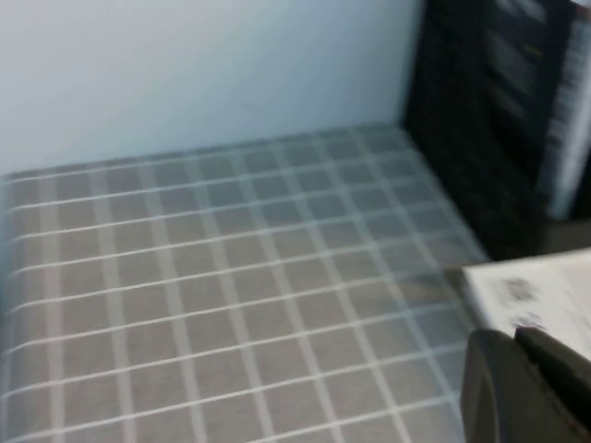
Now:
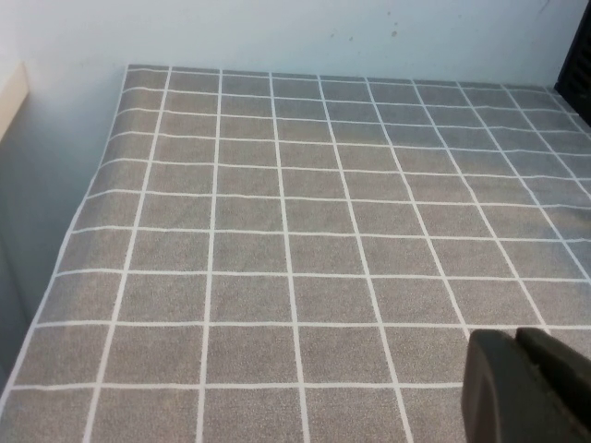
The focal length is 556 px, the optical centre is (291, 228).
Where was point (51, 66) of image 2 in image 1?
out of view
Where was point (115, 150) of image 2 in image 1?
[18, 292]
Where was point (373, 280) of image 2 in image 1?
[261, 392]
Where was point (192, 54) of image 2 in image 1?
[70, 156]
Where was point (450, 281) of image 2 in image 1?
[322, 378]
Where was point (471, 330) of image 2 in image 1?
[338, 426]
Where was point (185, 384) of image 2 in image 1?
out of view
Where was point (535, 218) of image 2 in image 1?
[385, 291]
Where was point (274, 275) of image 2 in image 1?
[182, 406]
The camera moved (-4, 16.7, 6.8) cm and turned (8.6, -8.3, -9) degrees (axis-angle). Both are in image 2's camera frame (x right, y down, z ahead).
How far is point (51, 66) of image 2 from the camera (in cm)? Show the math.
Same point in image 1: out of view, so can't triangulate
Depth by eye ≈ 57.4 cm
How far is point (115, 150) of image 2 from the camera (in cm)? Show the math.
Same point in image 1: (18, 292)
Lens distortion: small
Corrected for the turn = (18, 292) rotated by (-8.6, 8.3, 9) degrees = (94, 336)
Shift in y = 336 − 150 = 186 px
Pixels from centre = 336 − 228 = 108 px
Depth = (focal length × move down − pixels from centre × move ahead) / shift = (556 × 16.7 − 108 × 6.8) / 186 = (9285.2 − 734.4) / 186 = 8550.8 / 186 = 46.0 cm
